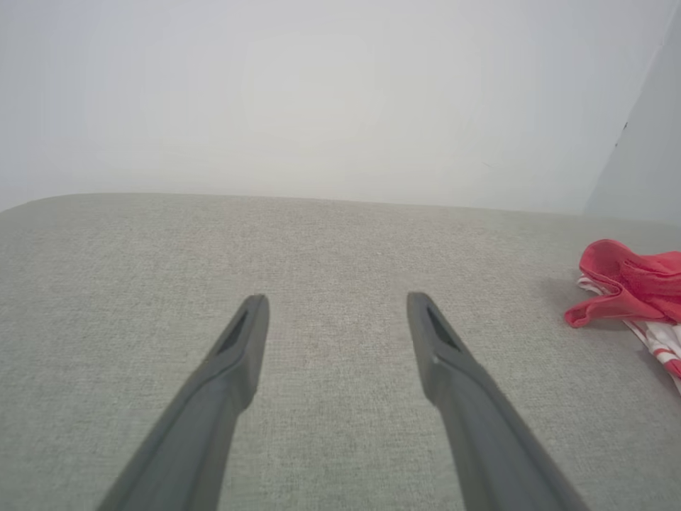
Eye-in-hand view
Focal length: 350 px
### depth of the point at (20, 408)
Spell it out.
nineteen centimetres

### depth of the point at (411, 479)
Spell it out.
eighteen centimetres

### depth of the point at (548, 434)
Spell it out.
twenty centimetres

